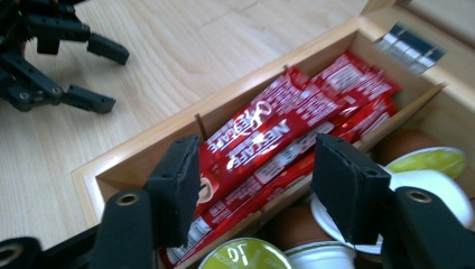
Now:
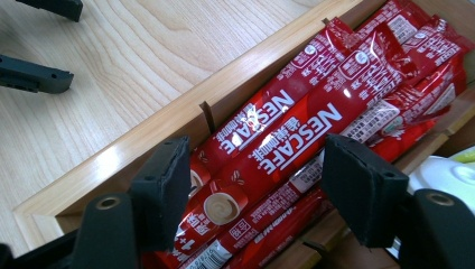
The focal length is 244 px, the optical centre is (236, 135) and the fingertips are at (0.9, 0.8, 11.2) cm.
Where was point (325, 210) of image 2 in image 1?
[277, 194]
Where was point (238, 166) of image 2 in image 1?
[217, 161]
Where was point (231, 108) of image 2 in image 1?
[218, 121]
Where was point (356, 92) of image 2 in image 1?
[301, 115]
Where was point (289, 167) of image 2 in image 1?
[250, 164]
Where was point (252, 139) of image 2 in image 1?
[229, 143]
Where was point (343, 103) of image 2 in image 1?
[292, 122]
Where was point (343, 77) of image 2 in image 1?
[292, 105]
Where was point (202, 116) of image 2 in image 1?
[195, 123]
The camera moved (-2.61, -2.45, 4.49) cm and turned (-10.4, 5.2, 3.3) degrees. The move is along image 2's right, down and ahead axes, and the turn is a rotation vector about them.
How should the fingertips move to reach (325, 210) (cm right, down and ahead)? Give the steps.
In image 1: (277, 194)
Lens distortion: small
With the camera's turn undone = (277, 194) rotated by (10.4, -5.2, -3.3) degrees = (256, 146)
Shift in x = 256 - 325 = -69 px
Pixels from centre = 256 - 236 = 20 px
Depth = (focal length * move right - pixels from centre * move ahead) / shift = (244 * (-2.61) - 20 * 4.49) / (-69) = (-636.84 - 89.8) / (-69) = -726.64 / (-69) = 10.5 cm
Right of the camera = (x - centre x) * depth / focal length = (325 - 236) * 10.5 / 244 = 3.8 cm
Down from the camera = (y - centre y) * depth / focal length = (210 - 135) * 10.5 / 244 = 3.2 cm
From the fingertips = (right, down, depth) - fingertips = (3.8, 3.2, 10.5) - (0.9, 0.8, 11.2) = (2.9, 2.4, -0.7) cm
Between the fingers? no
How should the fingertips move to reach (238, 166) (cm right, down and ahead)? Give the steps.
In image 1: (217, 161)
Lens distortion: small
With the camera's turn undone = (217, 161) rotated by (10.4, -5.2, -3.3) degrees = (195, 118)
Shift in y = 118 - 166 = -48 px
Pixels from centre = 118 - 135 = -17 px
Depth = (focal length * move down - pixels from centre * move ahead) / shift = (244 * (-2.45) - (-17) * 4.49) / (-48) = (-597.8 - (-76.33)) / (-48) = -521.47 / (-48) = 10.9 cm
Right of the camera = (x - centre x) * depth / focal length = (238 - 236) * 10.9 / 244 = 0.1 cm
Down from the camera = (y - centre y) * depth / focal length = (166 - 135) * 10.9 / 244 = 1.4 cm
From the fingertips = (right, down, depth) - fingertips = (0.1, 1.4, 10.9) - (0.9, 0.8, 11.2) = (-0.8, 0.6, -0.3) cm
Between the fingers? yes
